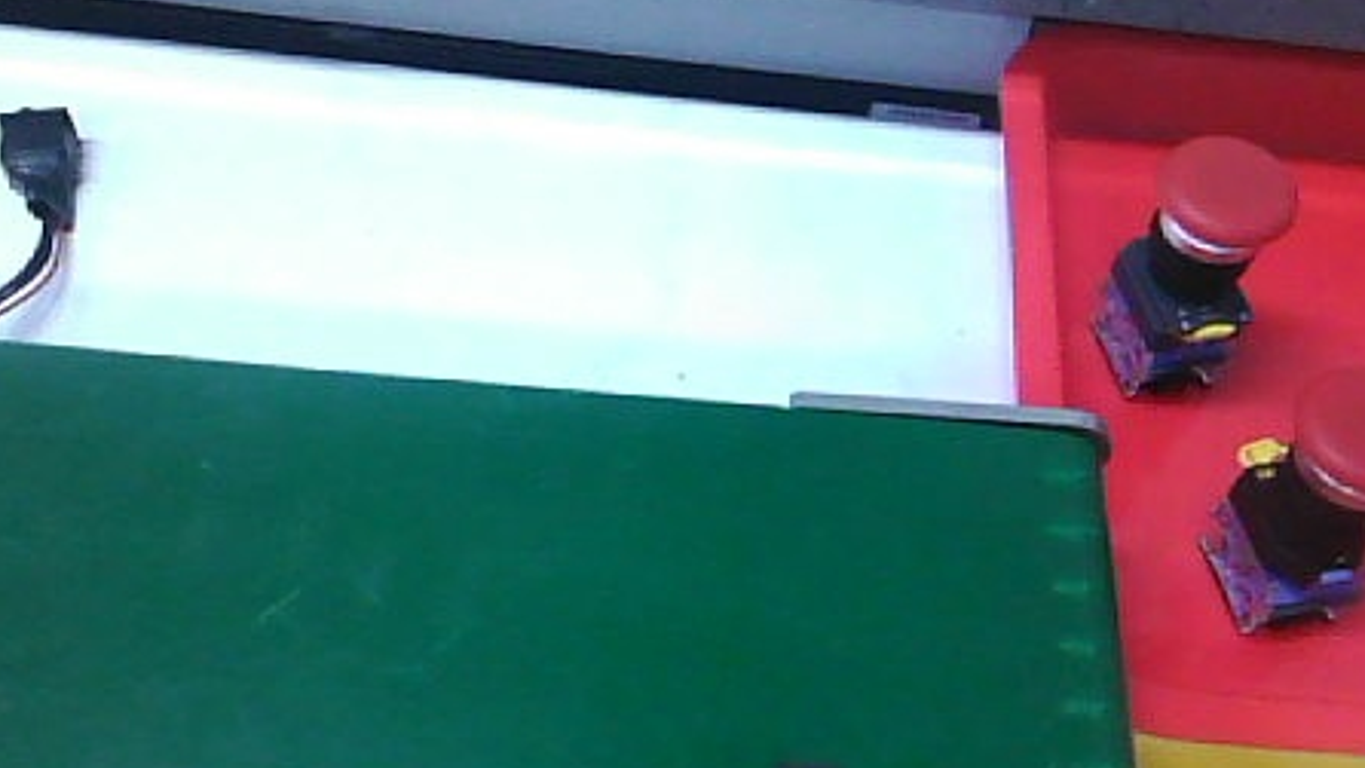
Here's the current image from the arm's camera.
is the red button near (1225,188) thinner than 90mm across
yes
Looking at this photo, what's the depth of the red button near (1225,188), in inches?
16.0in
